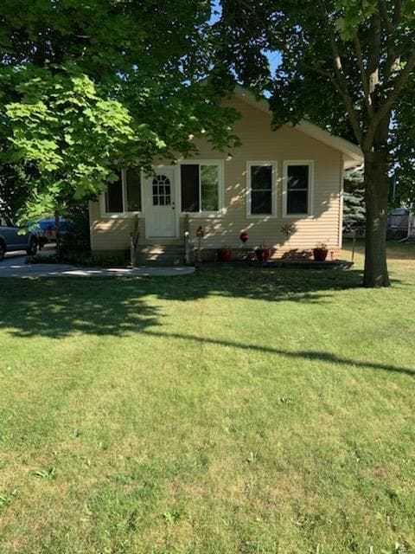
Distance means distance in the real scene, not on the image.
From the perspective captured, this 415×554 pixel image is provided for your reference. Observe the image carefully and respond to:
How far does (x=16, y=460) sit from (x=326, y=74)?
27.2ft

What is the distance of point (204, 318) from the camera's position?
667 cm

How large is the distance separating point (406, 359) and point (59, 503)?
3.73 meters

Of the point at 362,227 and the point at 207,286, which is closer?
the point at 207,286

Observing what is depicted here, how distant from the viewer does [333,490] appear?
102 inches

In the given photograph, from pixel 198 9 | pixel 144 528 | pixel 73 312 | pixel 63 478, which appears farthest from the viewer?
pixel 198 9

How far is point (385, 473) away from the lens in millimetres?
2748

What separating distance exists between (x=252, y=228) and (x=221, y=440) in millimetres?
10962

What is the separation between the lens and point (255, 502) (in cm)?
250

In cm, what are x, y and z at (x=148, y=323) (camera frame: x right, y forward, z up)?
(-85, 638, -66)

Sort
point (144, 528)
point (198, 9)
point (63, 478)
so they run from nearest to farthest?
point (144, 528) → point (63, 478) → point (198, 9)

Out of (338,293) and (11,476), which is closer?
(11,476)

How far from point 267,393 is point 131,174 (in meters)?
10.9

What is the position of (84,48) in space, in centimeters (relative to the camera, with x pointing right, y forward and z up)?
(-172, 623, 318)

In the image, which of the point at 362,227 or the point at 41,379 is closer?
the point at 41,379

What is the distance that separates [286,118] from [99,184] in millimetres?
6333

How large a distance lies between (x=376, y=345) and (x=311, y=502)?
10.1 ft

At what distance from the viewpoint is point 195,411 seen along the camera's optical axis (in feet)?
11.7

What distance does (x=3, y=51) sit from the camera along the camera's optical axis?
578 centimetres

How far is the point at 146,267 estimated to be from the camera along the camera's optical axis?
12.8 meters

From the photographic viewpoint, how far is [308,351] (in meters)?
5.02

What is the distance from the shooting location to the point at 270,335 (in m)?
5.68

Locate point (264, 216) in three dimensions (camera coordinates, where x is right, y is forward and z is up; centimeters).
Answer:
(174, 1370, 185)
